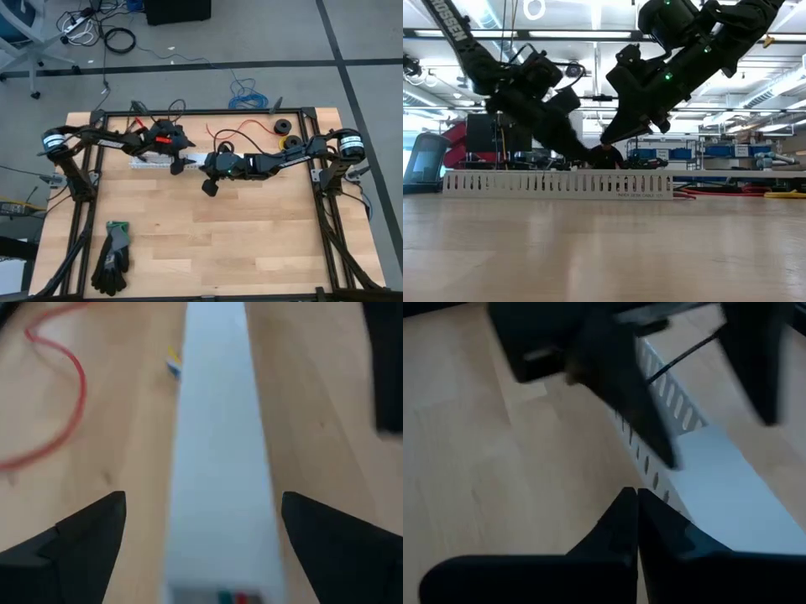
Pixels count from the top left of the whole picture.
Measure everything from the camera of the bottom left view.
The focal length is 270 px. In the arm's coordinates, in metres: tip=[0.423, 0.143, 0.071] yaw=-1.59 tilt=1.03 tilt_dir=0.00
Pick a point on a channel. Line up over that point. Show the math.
Channel: at (219, 470)
Where the gripper would land: (207, 529)
Error right in the picture ≈ 0.008 m
Error up in the picture ≈ 0.033 m
Picture right, in the arm's axes = (cos(yaw), sin(yaw)) = (cos(-1.59), sin(-1.59)) = (-0.019, -1.000)
Picture up, in the arm's axes = (-sin(yaw), cos(yaw)) = (1.000, -0.019)
Move = error right × picture right + error up × picture up = 0.008 × (-0.019, -1.000) + 0.033 × (1.000, -0.019) = (0.033, -0.009) m
New position = tip + move = (0.423, 0.143) + (0.033, -0.009) = (0.456, 0.134) m
Distance to move = √(0.033² + (-0.009)²) = 0.034 m
Lined up to begin with (within 0.02 m)? 0.034 ≥ 0.02, so no
